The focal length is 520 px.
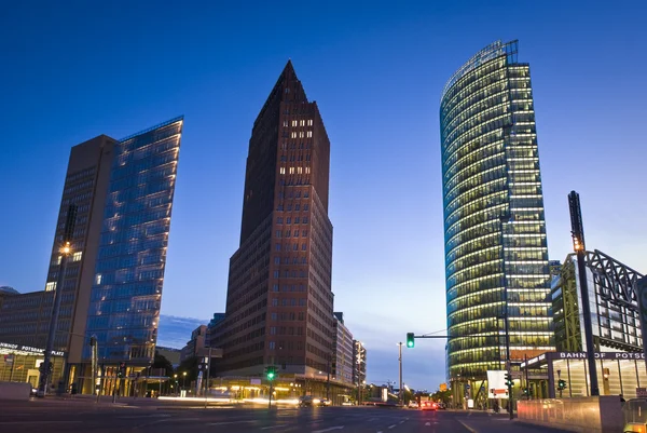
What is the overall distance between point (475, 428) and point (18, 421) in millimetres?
23628

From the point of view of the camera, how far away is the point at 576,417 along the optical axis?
2594 centimetres

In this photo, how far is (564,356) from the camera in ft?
210

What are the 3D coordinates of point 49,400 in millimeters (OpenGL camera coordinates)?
(-23161, -15471, -44250)

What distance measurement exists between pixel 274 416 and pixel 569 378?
51.7m

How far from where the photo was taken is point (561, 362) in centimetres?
6944

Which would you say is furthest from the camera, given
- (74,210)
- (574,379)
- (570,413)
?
(574,379)

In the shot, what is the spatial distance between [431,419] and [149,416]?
85.2ft

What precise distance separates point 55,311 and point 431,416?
1621 inches

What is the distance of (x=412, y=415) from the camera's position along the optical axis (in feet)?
184

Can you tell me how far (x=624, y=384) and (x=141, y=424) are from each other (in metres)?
73.1

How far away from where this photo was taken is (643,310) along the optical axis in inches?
607

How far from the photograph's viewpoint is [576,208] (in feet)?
95.8

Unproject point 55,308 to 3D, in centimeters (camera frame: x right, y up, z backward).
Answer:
(-2860, -978, -5597)

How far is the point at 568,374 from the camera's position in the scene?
236 feet

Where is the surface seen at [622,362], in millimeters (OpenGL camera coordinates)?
(38951, -18949, -68250)

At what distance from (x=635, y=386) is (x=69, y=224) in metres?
76.8

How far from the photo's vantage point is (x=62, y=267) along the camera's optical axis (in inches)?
2226

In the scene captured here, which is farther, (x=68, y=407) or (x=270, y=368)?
(x=270, y=368)

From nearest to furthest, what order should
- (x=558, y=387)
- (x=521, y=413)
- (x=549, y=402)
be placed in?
(x=549, y=402), (x=521, y=413), (x=558, y=387)

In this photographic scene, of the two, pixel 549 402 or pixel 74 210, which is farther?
pixel 74 210

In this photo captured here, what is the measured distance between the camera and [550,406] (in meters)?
31.9
